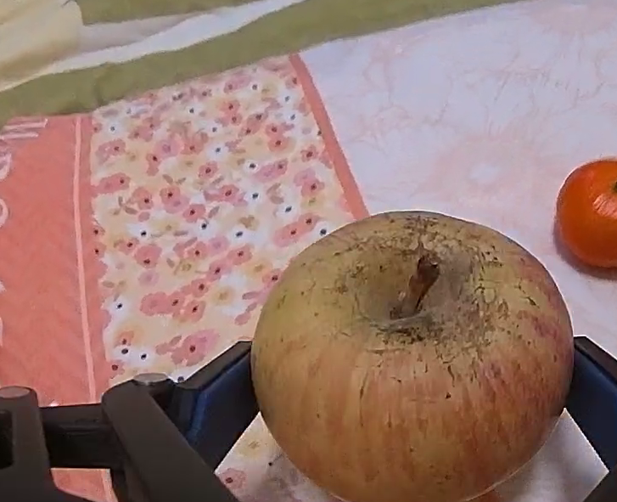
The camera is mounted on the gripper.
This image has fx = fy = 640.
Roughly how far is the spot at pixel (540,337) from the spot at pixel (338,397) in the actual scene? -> ~0.040 metres
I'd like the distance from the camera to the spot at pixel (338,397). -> Close to 0.113 metres.
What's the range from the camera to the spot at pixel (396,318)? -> Around 0.118 metres.
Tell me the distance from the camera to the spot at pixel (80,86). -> Roughly 0.623 metres.
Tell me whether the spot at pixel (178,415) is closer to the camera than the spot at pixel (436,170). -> Yes
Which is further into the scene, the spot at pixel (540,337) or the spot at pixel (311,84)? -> Probably the spot at pixel (311,84).
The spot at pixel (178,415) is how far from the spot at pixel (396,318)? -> approx 0.045 metres
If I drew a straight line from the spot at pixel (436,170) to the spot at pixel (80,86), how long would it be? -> Close to 0.500 metres.
